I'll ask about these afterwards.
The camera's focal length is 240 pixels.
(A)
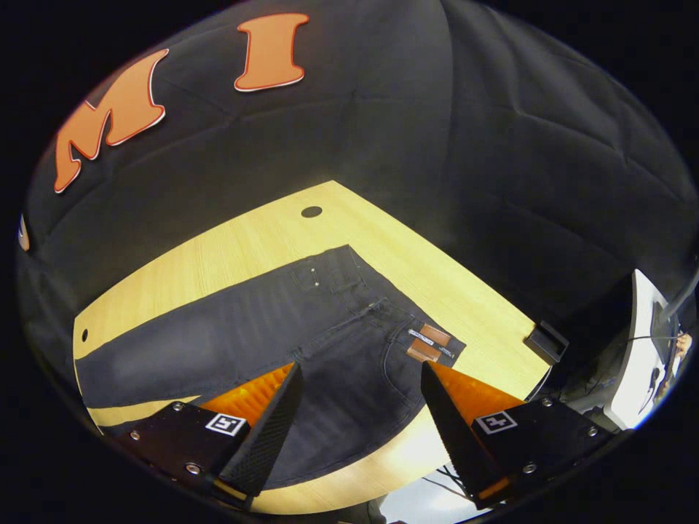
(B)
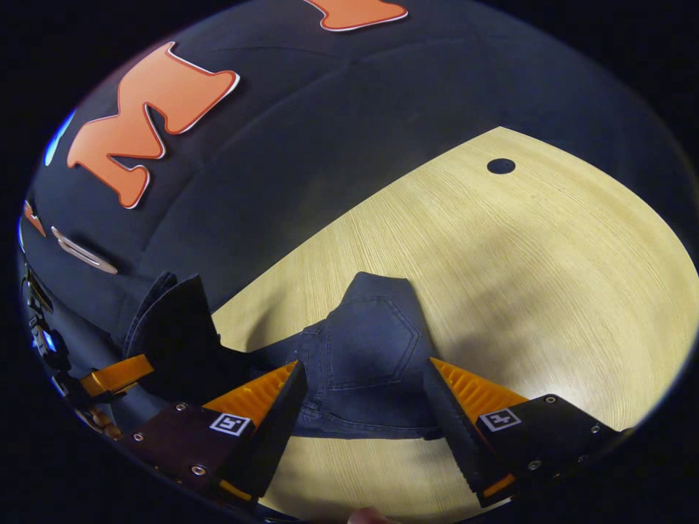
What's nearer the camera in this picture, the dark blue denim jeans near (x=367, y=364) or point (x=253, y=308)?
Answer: The dark blue denim jeans near (x=367, y=364).
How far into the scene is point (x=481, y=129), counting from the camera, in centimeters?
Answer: 39.2 cm.
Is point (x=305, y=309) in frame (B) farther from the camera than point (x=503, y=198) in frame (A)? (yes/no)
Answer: No.
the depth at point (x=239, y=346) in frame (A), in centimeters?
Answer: 30.0 cm.
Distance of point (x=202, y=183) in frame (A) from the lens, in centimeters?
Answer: 44.9 cm.
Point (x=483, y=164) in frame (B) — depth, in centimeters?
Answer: 35.7 cm.
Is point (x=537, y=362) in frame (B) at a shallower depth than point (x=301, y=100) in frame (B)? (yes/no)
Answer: Yes.
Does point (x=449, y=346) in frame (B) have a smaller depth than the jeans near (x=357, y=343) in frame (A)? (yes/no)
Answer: Yes.
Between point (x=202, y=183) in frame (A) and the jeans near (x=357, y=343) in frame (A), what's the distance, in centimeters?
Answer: 52.0 cm.
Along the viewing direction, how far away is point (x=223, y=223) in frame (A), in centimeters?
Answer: 57.6 cm.
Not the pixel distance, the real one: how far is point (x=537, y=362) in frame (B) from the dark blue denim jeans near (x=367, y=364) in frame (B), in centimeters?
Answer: 18.0 cm.
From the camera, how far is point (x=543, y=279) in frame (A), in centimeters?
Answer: 60.9 cm.
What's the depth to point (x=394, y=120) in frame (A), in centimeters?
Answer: 56.7 cm.
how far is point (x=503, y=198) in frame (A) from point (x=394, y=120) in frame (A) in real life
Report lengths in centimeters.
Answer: 43.2 cm.
